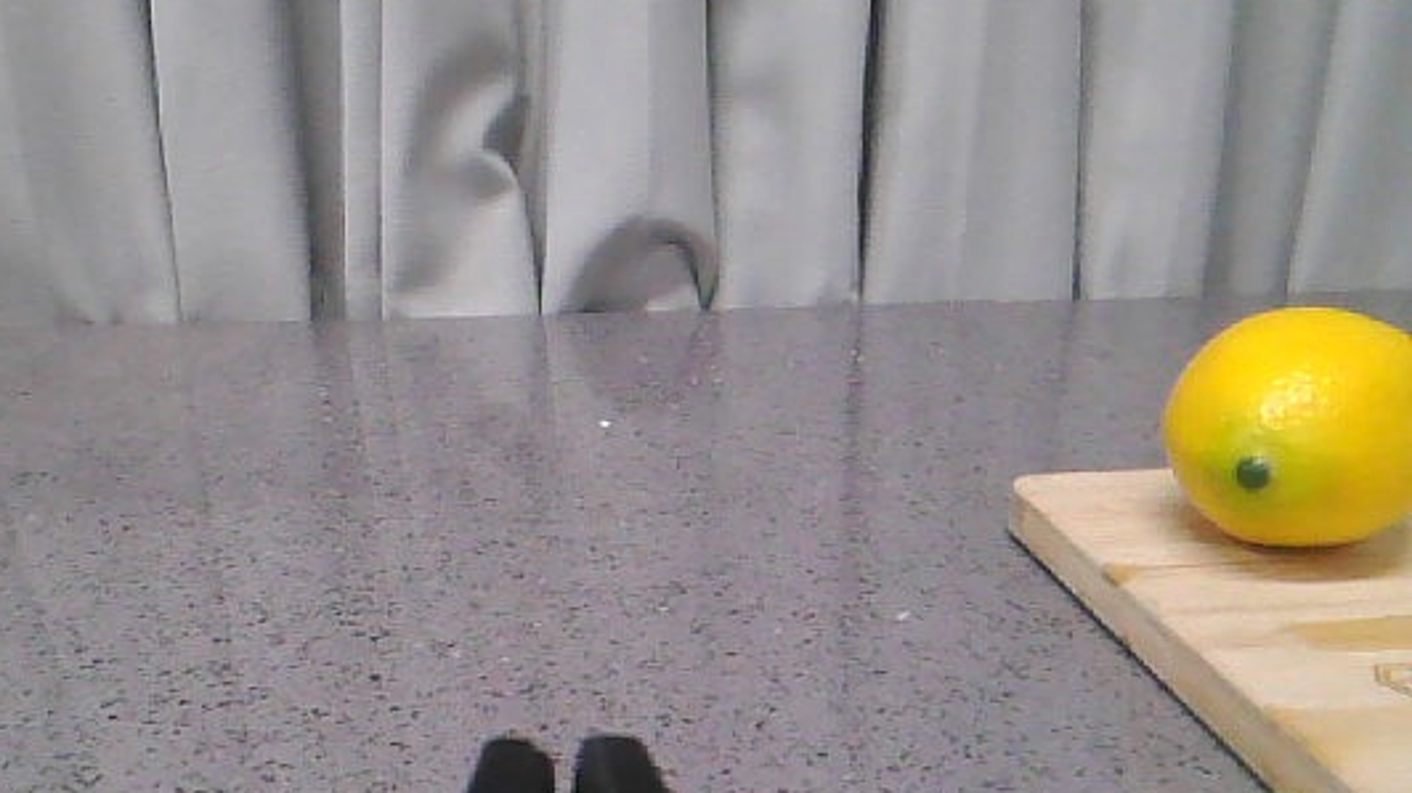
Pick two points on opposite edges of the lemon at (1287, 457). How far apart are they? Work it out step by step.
Physical span ≈ 6.4 cm
Opposite edges: (1287, 308), (1287, 545)
Apparent span = 545 - 308 = 237 px
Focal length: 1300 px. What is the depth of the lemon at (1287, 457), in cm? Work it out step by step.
Distance = focal length * physical span / apparent span = 1300 * 6.4 / 237 = 35.1 cm
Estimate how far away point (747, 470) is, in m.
0.490
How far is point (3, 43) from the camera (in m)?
0.672
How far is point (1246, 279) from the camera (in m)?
0.754
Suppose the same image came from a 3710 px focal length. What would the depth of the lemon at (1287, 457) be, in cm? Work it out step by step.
Distance = focal length * physical span / apparent span = 3710 * 6.4 / 237 = 100.2 cm
